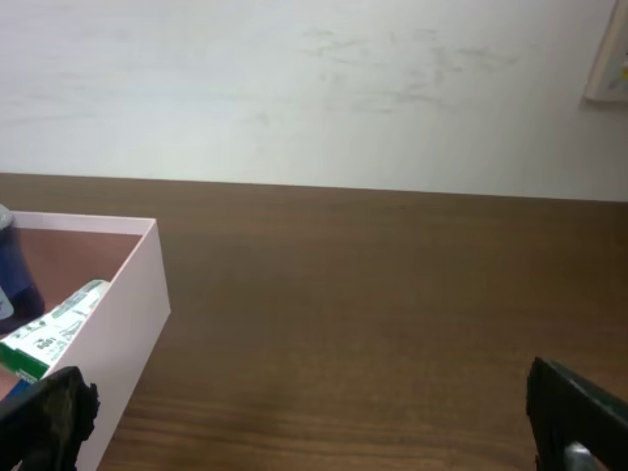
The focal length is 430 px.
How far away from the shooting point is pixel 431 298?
41.0 centimetres

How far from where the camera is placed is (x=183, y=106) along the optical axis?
0.574 metres

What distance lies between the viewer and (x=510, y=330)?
1.240 ft

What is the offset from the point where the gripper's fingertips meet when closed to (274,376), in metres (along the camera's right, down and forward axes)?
(-0.025, 0.071, 0.222)

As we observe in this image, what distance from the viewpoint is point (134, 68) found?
0.550 metres

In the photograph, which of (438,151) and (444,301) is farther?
(438,151)

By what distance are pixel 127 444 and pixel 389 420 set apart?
0.561 feet

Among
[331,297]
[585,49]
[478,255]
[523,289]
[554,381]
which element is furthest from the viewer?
[585,49]

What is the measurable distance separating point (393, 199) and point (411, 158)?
2.52 inches

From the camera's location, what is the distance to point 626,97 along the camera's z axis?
547 millimetres

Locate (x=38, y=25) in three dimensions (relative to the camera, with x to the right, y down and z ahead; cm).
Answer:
(-35.6, -27.2, 52.4)

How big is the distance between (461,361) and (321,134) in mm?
364

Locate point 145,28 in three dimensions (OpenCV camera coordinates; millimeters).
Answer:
(-214, -264, 525)

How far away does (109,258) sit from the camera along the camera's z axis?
33.7 cm

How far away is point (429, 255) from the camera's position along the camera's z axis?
477 millimetres

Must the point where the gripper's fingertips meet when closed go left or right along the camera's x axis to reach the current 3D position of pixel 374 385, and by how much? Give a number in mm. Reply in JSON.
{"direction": "right", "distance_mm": 50}

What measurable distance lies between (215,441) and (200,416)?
0.073 feet

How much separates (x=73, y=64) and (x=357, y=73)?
0.379 meters

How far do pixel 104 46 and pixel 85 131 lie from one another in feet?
0.413

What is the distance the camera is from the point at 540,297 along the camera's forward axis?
1.381 feet

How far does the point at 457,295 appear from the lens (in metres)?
0.417

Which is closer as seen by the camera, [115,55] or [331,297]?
[331,297]

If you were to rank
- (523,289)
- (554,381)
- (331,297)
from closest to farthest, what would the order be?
1. (554,381)
2. (331,297)
3. (523,289)

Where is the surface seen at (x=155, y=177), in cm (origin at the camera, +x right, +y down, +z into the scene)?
(-24.0, -8.8, 62.8)

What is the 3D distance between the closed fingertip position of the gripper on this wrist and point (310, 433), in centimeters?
20.6

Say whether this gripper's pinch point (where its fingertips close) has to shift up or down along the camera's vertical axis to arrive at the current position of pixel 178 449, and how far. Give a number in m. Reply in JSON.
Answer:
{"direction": "down", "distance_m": 0.100}

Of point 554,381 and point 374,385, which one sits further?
point 374,385
